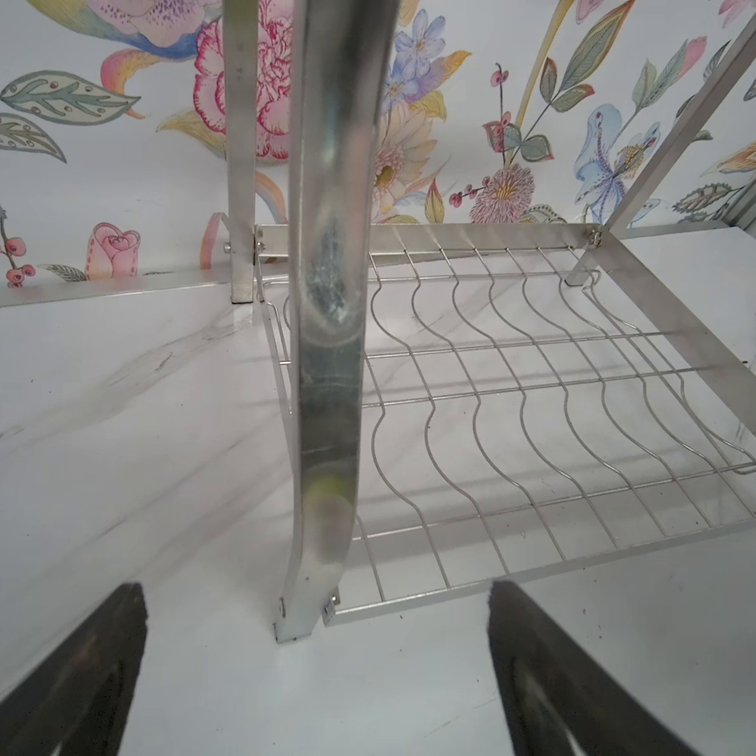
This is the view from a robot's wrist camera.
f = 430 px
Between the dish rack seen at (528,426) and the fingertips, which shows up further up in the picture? the dish rack seen at (528,426)
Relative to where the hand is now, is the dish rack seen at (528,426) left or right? right
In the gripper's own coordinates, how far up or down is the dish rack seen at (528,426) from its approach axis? down by 111 mm
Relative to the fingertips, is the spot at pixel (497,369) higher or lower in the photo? higher
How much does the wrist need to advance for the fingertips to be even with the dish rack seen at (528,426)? approx. 230 mm
